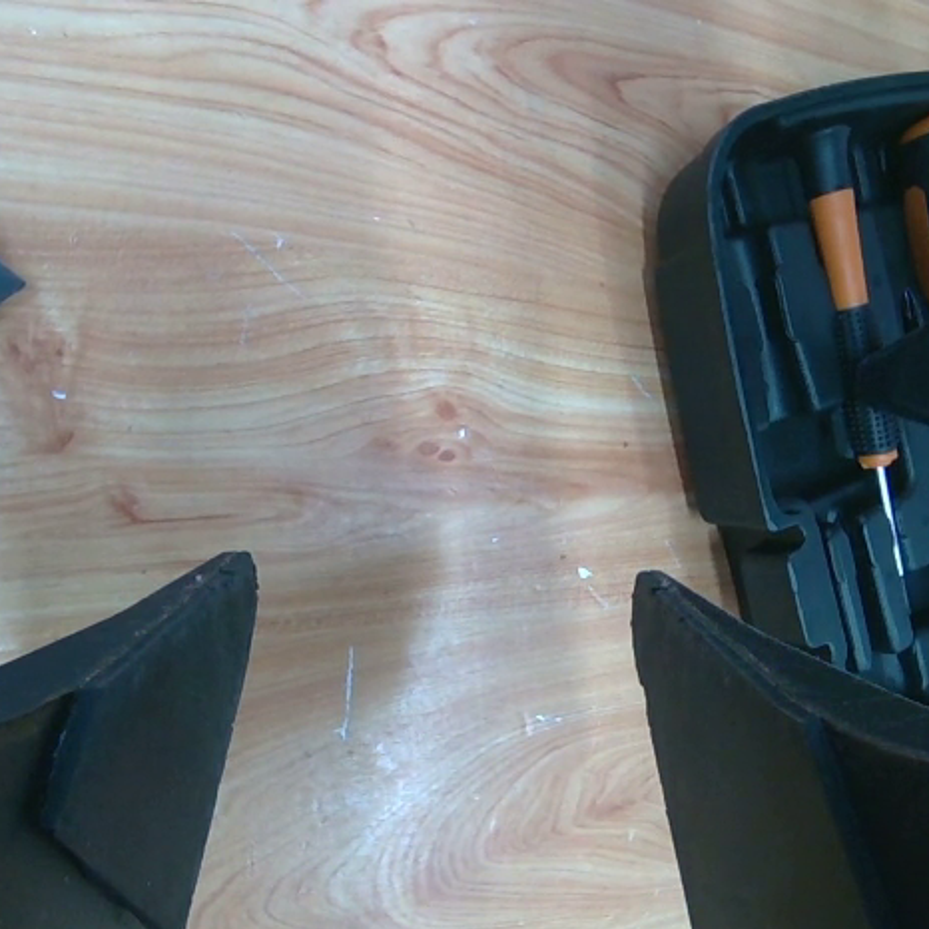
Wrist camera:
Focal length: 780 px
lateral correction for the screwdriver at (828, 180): Right
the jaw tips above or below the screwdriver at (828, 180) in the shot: Below
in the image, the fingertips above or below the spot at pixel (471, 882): Above
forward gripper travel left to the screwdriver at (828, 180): 11.9 centimetres
